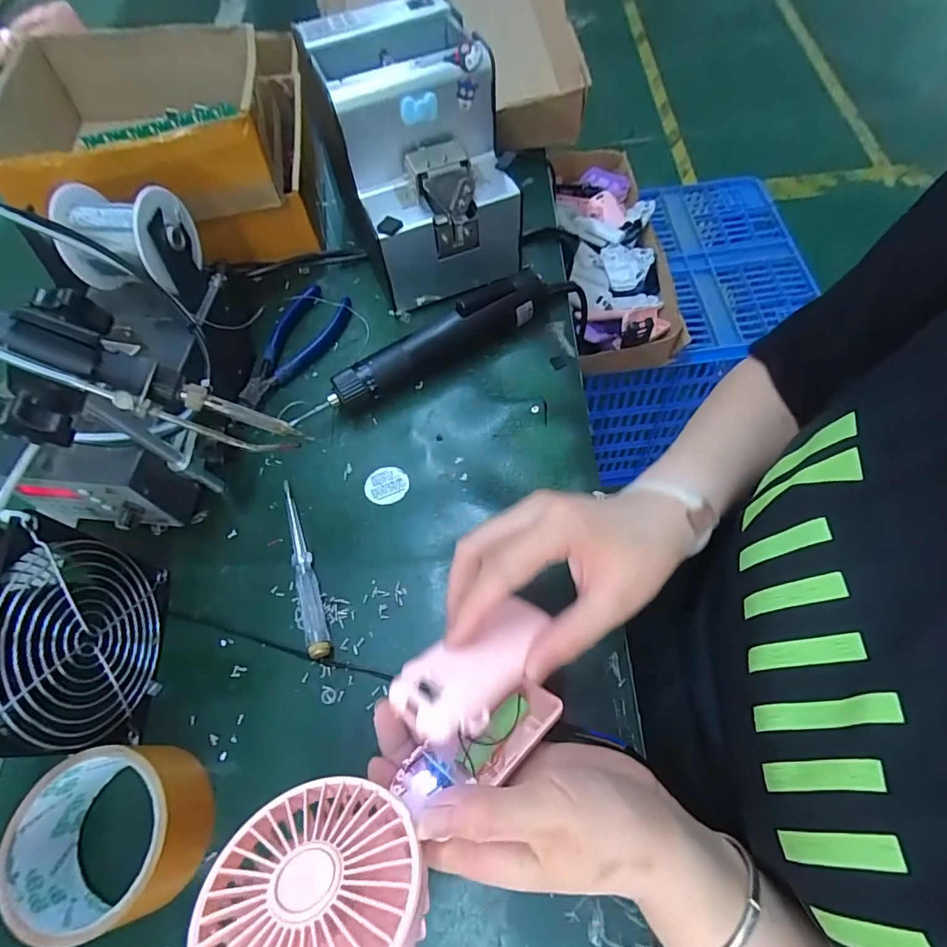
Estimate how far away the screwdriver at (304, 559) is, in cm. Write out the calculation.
Edge pixels: (284, 481), (325, 661)
Real span parallel to the image plane ≈ 13.3 cm
Span in the image = √((325 − 284)² + (661 − 481)²) = 185 px
Focal length ≈ 490 px
Distance = focal length × real span ÷ span in the image = 490 × 13.3 ÷ 185 = 35.2 cm
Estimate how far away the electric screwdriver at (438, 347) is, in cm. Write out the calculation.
Edge pixels: (293, 421), (545, 283)
Real span parallel to the image plane ≈ 23.9 cm
Span in the image = √((545 − 293)² + (421 − 283)²) = 287 px
Distance = focal length × real span ÷ span in the image = 490 × 23.9 ÷ 287 = 40.8 cm
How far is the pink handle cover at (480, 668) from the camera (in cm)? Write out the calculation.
Edge pixels: (402, 718), (550, 617)
Real span parallel to the image plane ≈ 9.2 cm
Span in the image = √((550 − 402)² + (718 − 617)²) = 179 px
Distance = focal length × real span ÷ span in the image = 490 × 9.2 ÷ 179 = 25.2 cm
